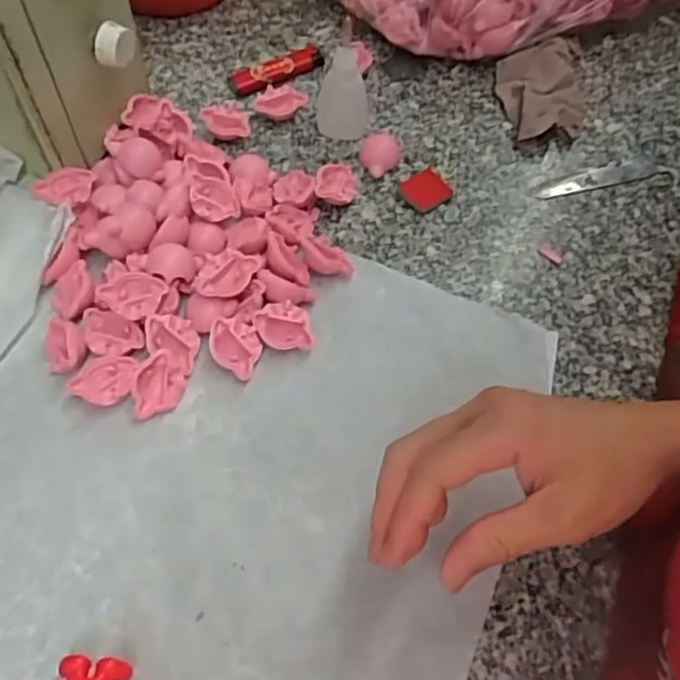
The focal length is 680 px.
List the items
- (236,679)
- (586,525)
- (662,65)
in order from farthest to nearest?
(662,65)
(236,679)
(586,525)

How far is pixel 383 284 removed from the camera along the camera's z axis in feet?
1.411

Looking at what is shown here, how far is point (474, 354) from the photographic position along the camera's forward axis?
40.6 centimetres

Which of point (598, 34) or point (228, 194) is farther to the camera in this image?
point (598, 34)

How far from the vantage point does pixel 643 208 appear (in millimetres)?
472

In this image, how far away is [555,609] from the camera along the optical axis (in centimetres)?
33.5

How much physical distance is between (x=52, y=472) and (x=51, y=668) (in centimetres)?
9.5

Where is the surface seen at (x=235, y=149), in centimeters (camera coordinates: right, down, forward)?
(-7.5, -13.6, 48.3)

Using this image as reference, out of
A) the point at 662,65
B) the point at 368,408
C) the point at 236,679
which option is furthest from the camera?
the point at 662,65

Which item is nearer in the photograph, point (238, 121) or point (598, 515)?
point (598, 515)

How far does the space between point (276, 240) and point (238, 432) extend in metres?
0.122

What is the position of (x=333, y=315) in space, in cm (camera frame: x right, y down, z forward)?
(-0.4, -1.5, 41.7)

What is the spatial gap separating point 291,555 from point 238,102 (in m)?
0.330

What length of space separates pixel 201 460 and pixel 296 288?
0.380ft

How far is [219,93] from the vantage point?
1.681 ft

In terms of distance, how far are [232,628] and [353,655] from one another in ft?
0.192

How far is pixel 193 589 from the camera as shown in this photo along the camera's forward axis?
1.089 feet

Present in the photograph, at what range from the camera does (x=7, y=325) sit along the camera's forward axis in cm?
39.8

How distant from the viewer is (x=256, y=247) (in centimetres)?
42.5

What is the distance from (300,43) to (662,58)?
0.297 metres

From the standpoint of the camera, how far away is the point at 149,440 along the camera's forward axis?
368 millimetres

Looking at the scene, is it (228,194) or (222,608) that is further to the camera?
(228,194)

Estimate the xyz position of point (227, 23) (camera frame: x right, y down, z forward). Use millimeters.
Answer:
(-92, -258, 551)
